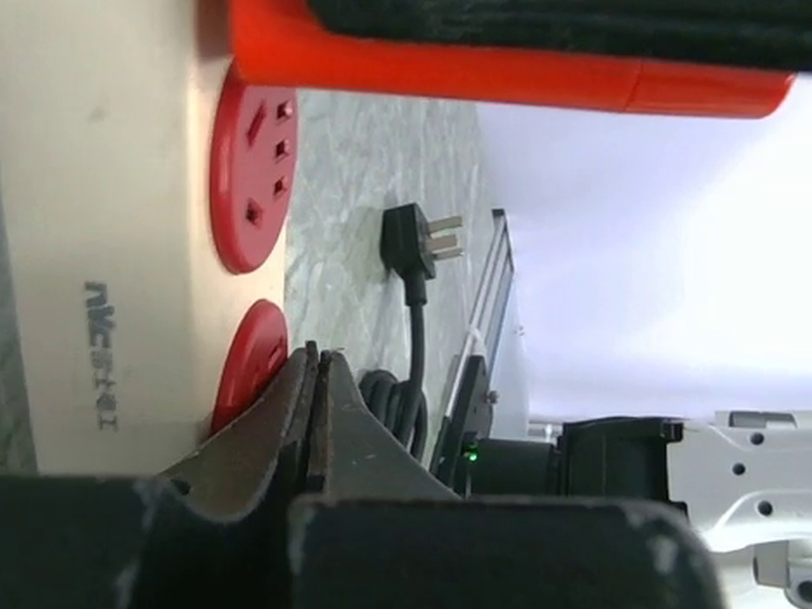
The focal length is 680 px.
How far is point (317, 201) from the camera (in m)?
0.283
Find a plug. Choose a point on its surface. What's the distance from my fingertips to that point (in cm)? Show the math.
Where the fingertips would meet: pixel (318, 363), depth ≈ 14.9 cm
Plug: pixel (411, 244), depth ≈ 34.0 cm
Forward = object depth − fingertip depth = 34.0 − 14.9 = 19.1 cm
Right of the fingertips ≈ 3.9 cm
Down from the fingertips ≈ -3.7 cm
Total distance = √(forward² + right² + down²) = √(19.1² + 3.9² + (-3.7)²) = 19.8 cm
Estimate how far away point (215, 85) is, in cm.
8.9
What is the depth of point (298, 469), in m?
0.083
